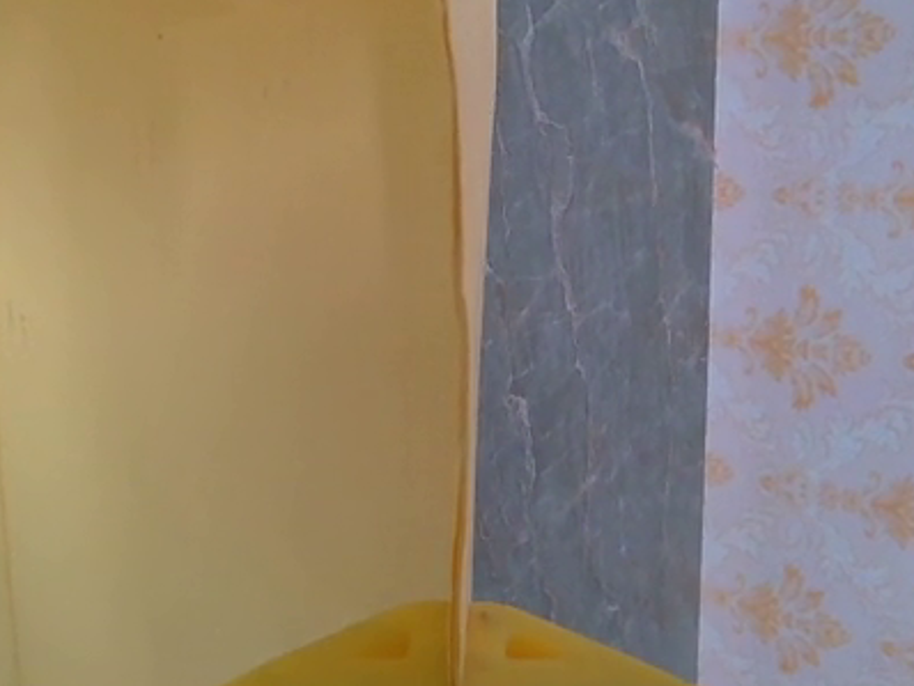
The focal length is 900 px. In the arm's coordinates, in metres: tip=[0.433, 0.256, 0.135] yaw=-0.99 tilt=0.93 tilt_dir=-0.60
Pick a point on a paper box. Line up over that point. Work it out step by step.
Paper box: at (223, 340)
Spot straight below the gripper: (19, 461)
Gap right in the image ≈ 0.022 m
Gap up in the image ≈ 0.021 m
Image right, in the arm's axes = (cos(yaw), sin(yaw)) = (cos(-0.99), sin(-0.99)) = (0.549, -0.836)
Image up, in the arm's axes = (-sin(yaw), cos(yaw)) = (0.836, 0.549)
Move = gap right × image right + gap up × image up = 0.022 × (0.549, -0.836) + 0.021 × (0.836, 0.549) = (0.030, -0.007) m
Target = tip + move = (0.433, 0.256) + (0.030, -0.007) = (0.463, 0.249) m
Distance to move = √(0.030² + (-0.007)²) = 0.031 m
Already lined up (within 0.02 m)? 0.031 ≥ 0.02, so no
